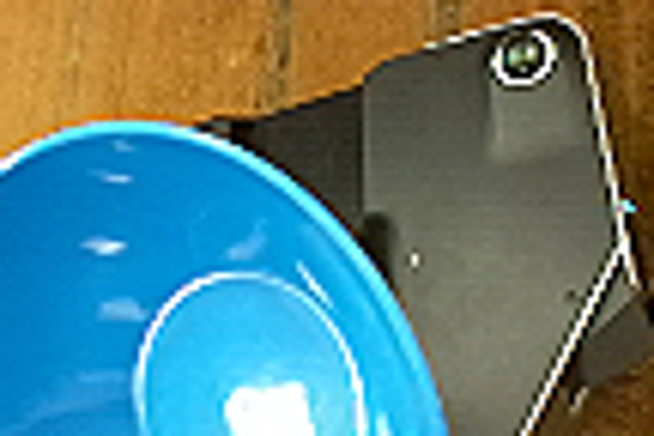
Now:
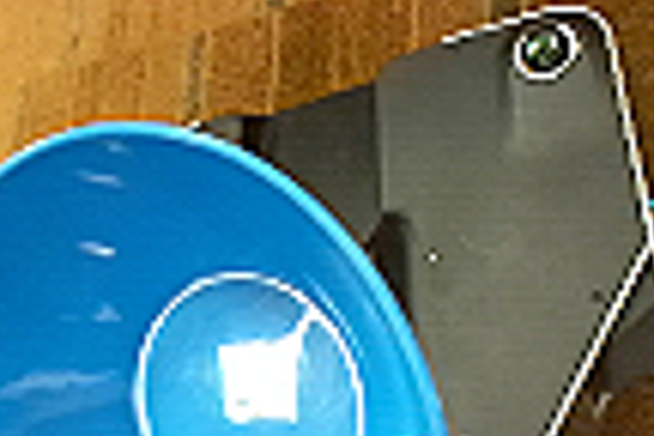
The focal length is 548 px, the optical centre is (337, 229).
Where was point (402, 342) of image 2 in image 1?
on the gripper
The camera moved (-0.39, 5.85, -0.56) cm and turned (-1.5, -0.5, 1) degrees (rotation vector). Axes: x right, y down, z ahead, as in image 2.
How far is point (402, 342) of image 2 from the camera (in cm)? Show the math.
Match in image 1: it moves with the camera, so can't triangulate
Depth ≈ 12.2 cm
